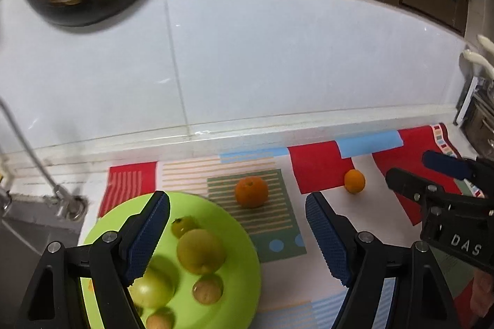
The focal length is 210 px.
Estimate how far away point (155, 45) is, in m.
0.23
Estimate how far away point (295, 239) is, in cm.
22.8
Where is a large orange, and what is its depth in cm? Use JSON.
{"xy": [250, 190], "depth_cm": 25.5}
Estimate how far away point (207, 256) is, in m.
0.18
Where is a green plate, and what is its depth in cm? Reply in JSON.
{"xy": [240, 264], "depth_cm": 19.4}
